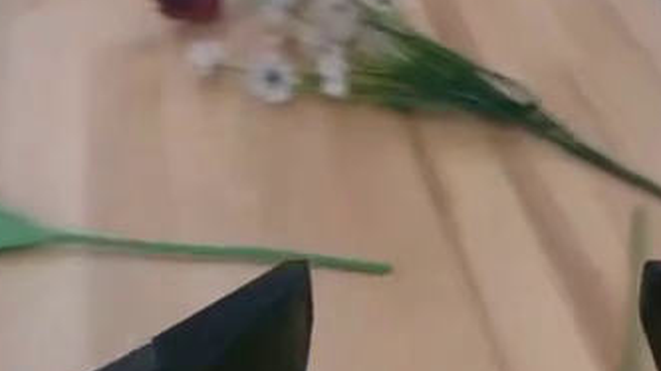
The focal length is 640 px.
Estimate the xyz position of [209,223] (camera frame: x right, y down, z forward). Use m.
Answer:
(-0.065, 0.021, 0.365)

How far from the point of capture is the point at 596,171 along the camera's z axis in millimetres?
369

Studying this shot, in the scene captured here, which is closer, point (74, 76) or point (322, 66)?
point (322, 66)

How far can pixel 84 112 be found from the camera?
0.42 metres

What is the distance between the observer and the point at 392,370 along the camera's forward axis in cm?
30.6

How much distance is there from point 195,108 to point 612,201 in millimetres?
261

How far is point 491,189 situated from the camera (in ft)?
1.20

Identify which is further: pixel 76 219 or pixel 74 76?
pixel 74 76

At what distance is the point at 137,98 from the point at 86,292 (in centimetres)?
13.8

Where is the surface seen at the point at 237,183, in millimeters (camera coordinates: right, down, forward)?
(-52, -1, 380)

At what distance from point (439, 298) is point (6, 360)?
20.9cm

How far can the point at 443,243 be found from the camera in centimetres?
34.6

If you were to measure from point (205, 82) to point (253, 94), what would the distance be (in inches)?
1.32

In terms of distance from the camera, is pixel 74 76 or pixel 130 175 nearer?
pixel 130 175

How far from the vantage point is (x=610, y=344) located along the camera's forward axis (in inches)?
11.96

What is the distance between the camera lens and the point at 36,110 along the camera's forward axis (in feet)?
1.40

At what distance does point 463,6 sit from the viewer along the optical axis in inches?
18.44

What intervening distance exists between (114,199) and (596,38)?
1.104 ft

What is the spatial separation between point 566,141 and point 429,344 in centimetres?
15.8

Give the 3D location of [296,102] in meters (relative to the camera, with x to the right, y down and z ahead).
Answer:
(-0.020, -0.053, 0.417)

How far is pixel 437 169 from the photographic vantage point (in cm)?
37.7
